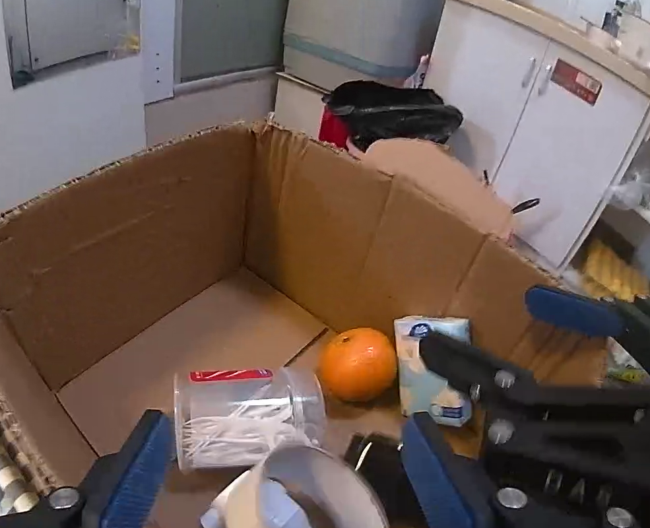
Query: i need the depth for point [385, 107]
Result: approximately 1.054 m
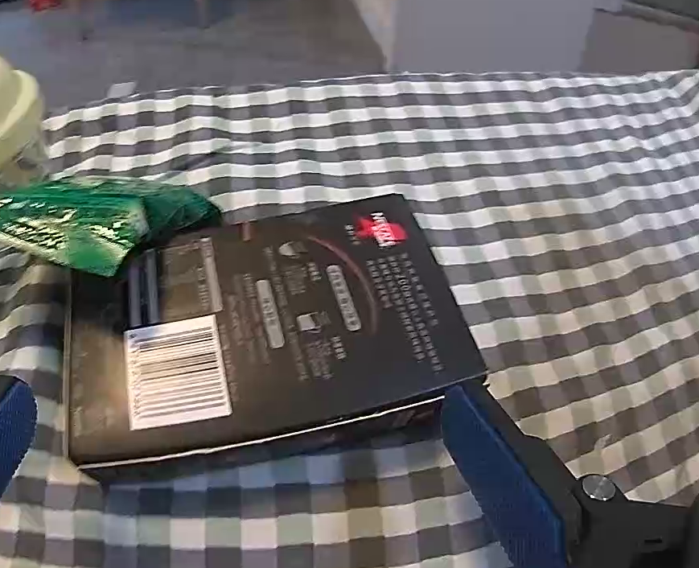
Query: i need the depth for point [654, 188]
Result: approximately 0.230 m
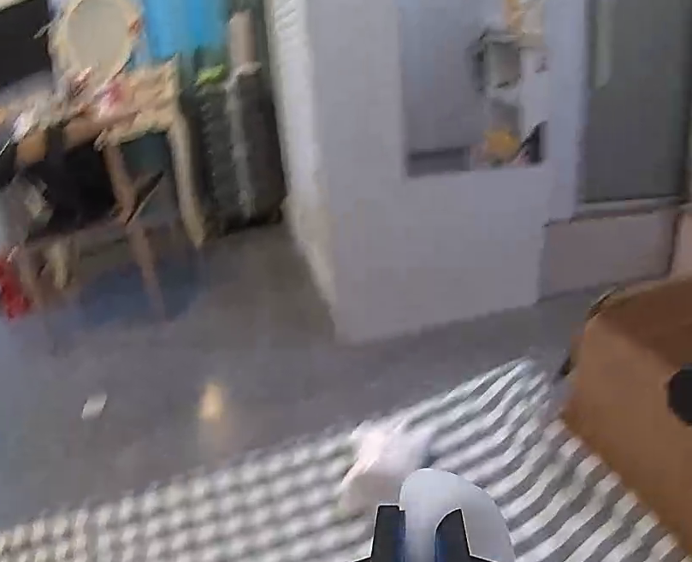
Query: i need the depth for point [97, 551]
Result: approximately 0.304 m
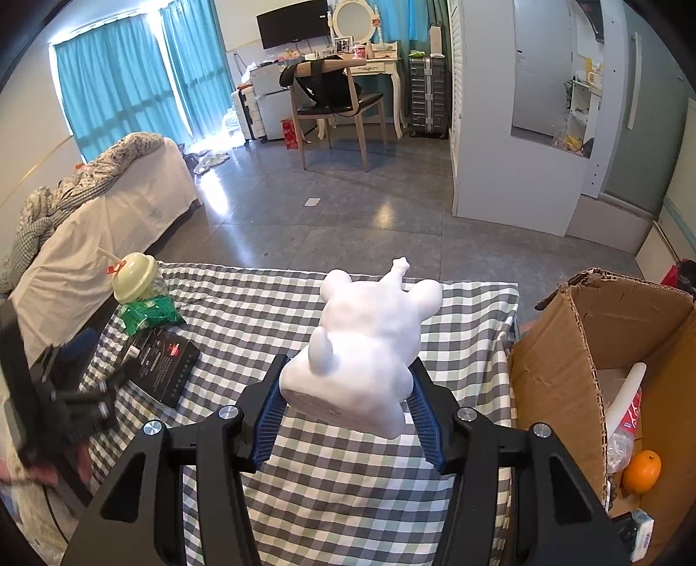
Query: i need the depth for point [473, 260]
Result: approximately 0.994 m
